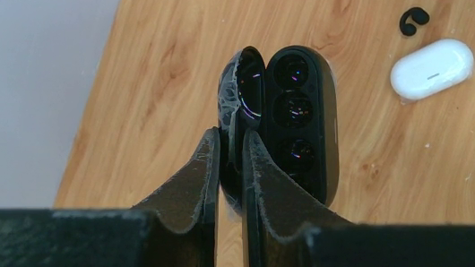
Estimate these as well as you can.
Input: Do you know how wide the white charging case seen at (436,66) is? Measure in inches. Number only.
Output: 1.6
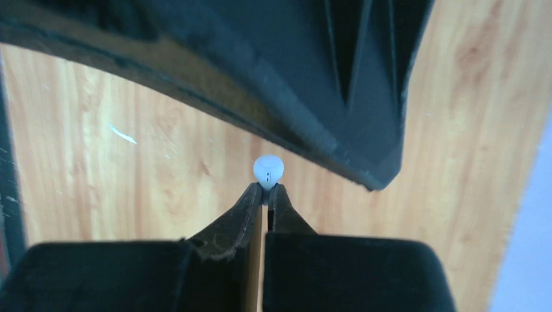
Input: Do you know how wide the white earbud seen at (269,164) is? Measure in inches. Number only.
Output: 0.6
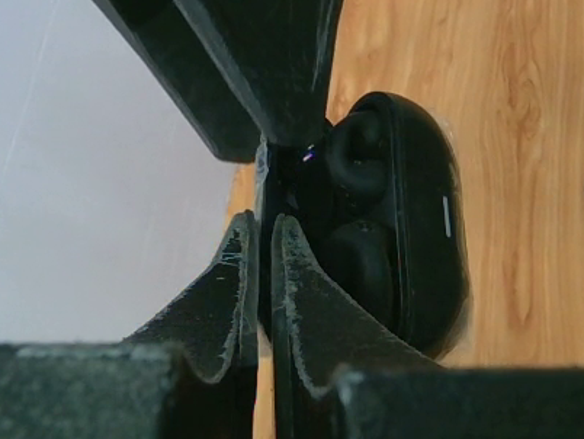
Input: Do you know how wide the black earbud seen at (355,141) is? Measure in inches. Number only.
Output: 0.5
